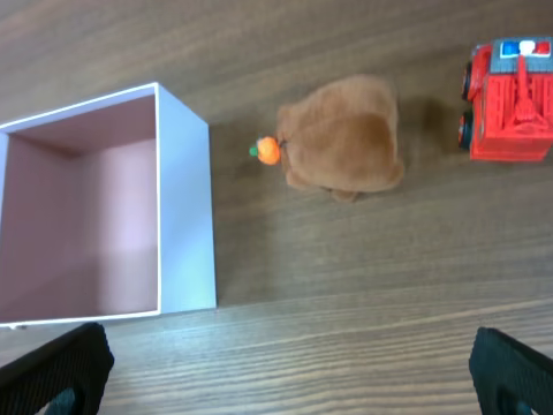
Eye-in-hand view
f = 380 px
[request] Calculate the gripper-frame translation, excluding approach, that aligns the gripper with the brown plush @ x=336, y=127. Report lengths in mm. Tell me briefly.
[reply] Roughly 32 millimeters right and 12 millimeters up.
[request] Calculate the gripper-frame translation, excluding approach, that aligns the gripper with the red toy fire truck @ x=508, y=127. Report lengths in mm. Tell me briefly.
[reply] Roughly 148 millimeters right and 15 millimeters up.
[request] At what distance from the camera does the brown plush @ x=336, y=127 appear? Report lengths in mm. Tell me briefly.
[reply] Roughly 265 millimeters from the viewpoint.
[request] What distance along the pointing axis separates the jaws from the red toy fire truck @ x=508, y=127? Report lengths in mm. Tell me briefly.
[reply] About 181 millimeters, forward only.
